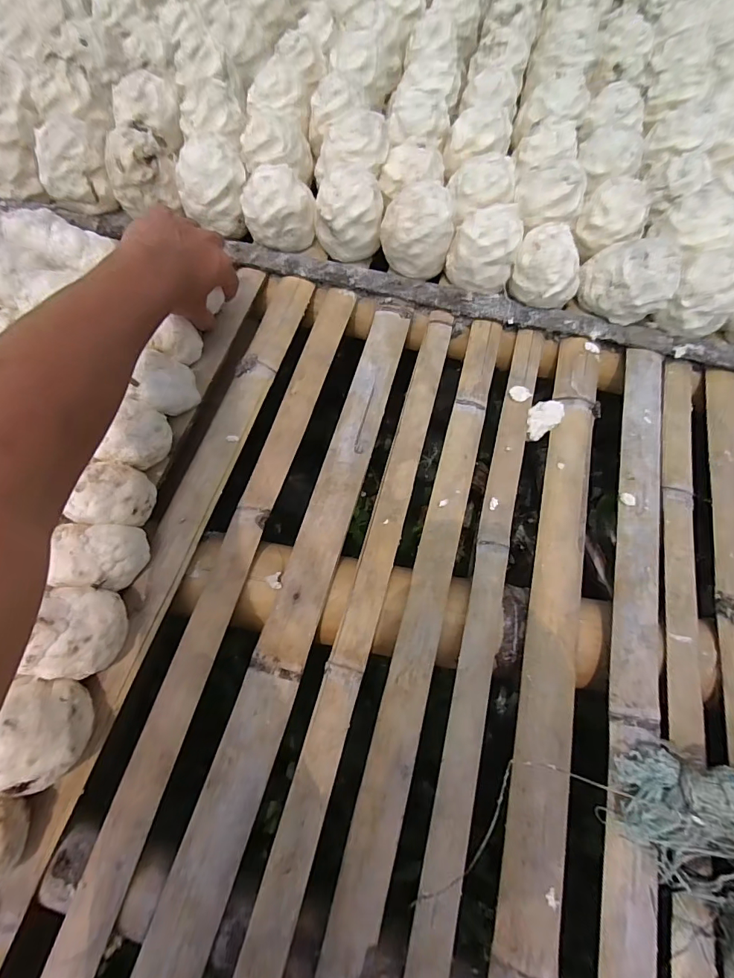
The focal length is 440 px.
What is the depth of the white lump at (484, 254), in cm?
51.5
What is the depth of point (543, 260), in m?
0.476
